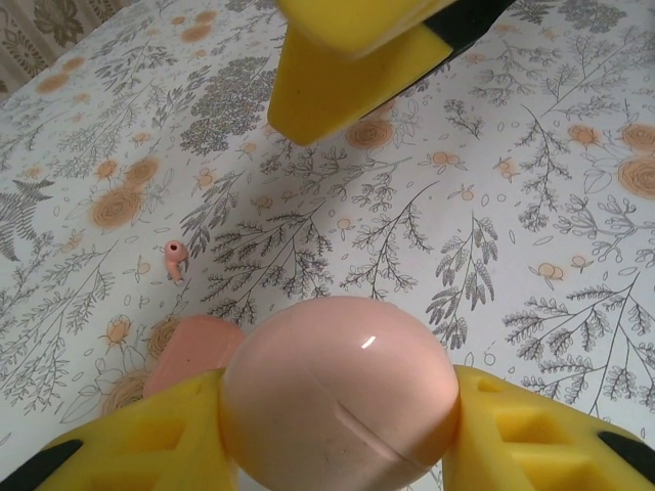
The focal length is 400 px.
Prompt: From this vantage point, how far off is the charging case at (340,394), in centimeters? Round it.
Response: 7 cm

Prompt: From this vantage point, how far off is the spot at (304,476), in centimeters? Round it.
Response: 7 cm

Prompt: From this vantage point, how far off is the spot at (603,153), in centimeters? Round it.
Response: 28 cm

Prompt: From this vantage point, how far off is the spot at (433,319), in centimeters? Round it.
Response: 23 cm

